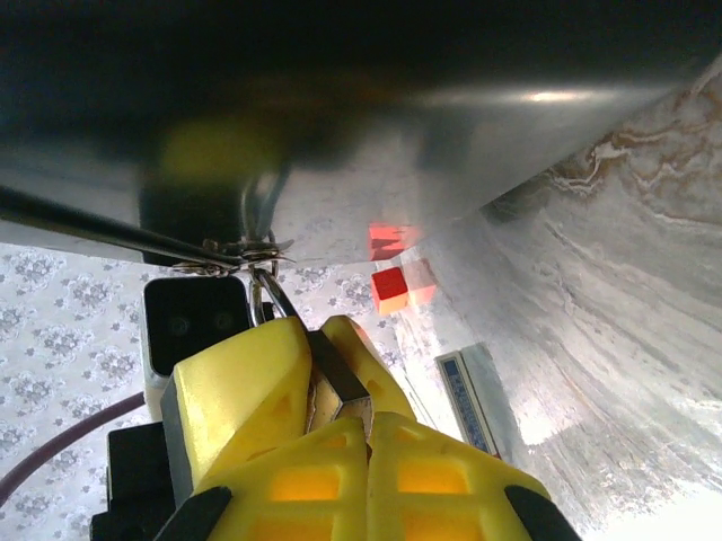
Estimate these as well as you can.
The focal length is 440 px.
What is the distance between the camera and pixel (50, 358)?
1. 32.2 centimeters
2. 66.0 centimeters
2.
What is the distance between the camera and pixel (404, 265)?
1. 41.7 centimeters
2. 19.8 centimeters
1.
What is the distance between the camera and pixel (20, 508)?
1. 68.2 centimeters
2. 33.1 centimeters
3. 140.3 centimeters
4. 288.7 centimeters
1.
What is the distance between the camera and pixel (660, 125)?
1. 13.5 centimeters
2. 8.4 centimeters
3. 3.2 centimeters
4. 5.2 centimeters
2.
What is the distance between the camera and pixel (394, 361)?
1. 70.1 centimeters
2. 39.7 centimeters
1.
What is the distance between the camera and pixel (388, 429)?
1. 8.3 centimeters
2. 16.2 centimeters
1.
